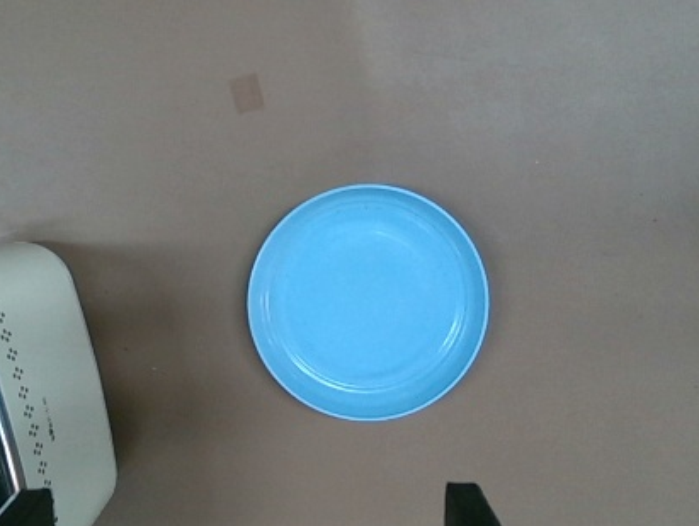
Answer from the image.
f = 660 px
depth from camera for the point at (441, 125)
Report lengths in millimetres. 555 millimetres
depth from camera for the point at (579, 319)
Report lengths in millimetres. 582 millimetres
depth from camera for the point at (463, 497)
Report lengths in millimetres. 142 millimetres
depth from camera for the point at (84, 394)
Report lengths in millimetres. 514 millimetres
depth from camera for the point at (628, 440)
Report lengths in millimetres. 597 millimetres
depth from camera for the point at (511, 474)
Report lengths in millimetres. 596 millimetres
